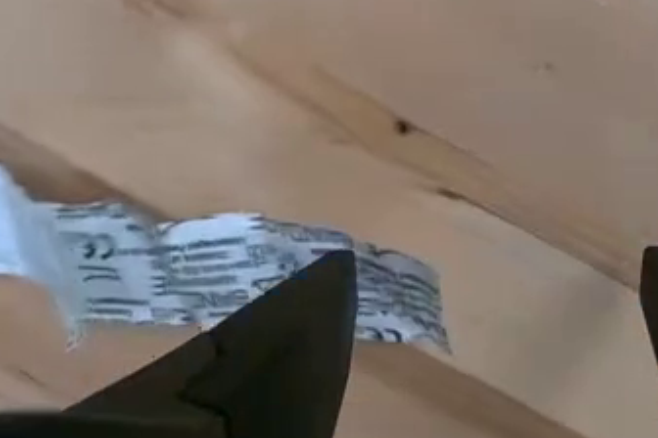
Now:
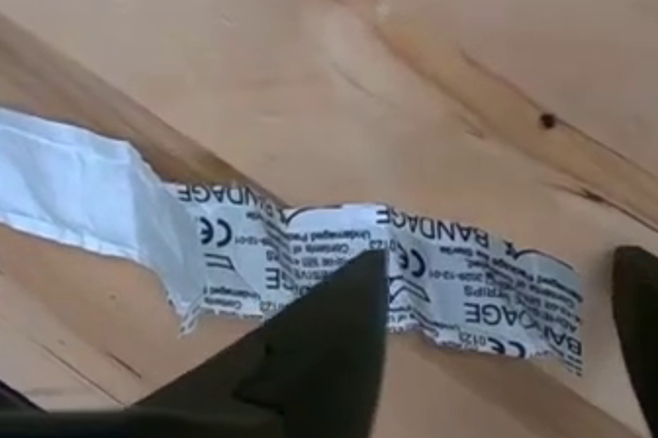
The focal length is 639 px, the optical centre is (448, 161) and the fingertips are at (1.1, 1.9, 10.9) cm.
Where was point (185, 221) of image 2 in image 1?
[66, 238]
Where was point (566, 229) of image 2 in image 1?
[429, 227]
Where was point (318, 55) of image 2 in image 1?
[176, 73]
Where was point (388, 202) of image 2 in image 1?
[260, 210]
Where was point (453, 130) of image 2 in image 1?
[314, 139]
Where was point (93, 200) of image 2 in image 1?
out of view
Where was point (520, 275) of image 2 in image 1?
[384, 272]
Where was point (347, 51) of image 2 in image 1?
[204, 68]
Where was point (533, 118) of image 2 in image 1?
[389, 125]
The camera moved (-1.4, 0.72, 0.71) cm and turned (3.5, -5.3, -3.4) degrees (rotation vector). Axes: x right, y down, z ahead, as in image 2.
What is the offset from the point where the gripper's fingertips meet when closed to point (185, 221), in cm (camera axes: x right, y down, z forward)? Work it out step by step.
In image 1: (66, 238)
Lens distortion: small
Corrected for the turn = (66, 238) rotated by (-3.5, 5.3, 3.4) degrees = (135, 253)
Parallax in x = 135 - 185 = -50 px
Pixels from centre = 135 - 448 = -313 px
Depth = (focal length * move right - pixels from centre * move ahead) / parallax = (639 * (-1.4) - (-313) * 0.71) / (-50) = (-894.6 - (-222.23)) / (-50) = -672.37 / (-50) = 13.4 cm
Right of the camera = (x - centre x) * depth / focal length = (185 - 448) * 13.4 / 639 = -5.5 cm
Down from the camera = (y - centre y) * depth / focal length = (221 - 161) * 13.4 / 639 = 1.3 cm
Offset = (right, down, depth) - fingertips = (-5.5, 1.3, 13.4) - (1.1, 1.9, 10.9) = (-6.6, -0.6, 2.5) cm
Is that point where the fingertips would close? no
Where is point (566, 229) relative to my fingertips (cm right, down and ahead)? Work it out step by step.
In image 1: (429, 227)
Lens distortion: small
Corrected for the turn = (429, 227) rotated by (-3.5, 5.3, 3.4) degrees = (483, 267)
Parallax in x = 483 - 566 = -83 px
Pixels from centre = 483 - 448 = 35 px
Depth = (focal length * move right - pixels from centre * move ahead) / parallax = (639 * (-1.4) - 35 * 0.71) / (-83) = (-894.6 - 24.85) / (-83) = -919.45 / (-83) = 11.1 cm
Right of the camera = (x - centre x) * depth / focal length = (566 - 448) * 11.1 / 639 = 2.0 cm
Down from the camera = (y - centre y) * depth / focal length = (229 - 161) * 11.1 / 639 = 1.2 cm
Offset = (right, down, depth) - fingertips = (2.0, 1.2, 11.1) - (1.1, 1.9, 10.9) = (0.9, -0.7, 0.2) cm
Is that point where the fingertips would close? yes
